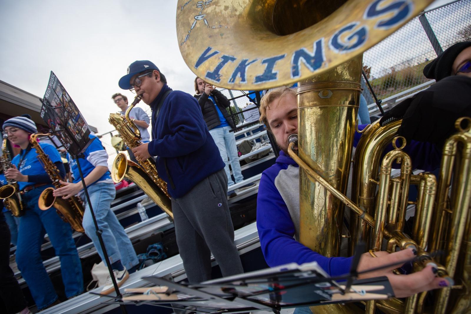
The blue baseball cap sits 173.1 centimetres from the camera.
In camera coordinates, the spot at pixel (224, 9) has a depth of 95.3 centimetres.
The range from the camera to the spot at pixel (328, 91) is 84.7 centimetres.
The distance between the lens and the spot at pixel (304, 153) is 90.7 centimetres.
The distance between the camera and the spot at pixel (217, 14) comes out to 94.3 centimetres.
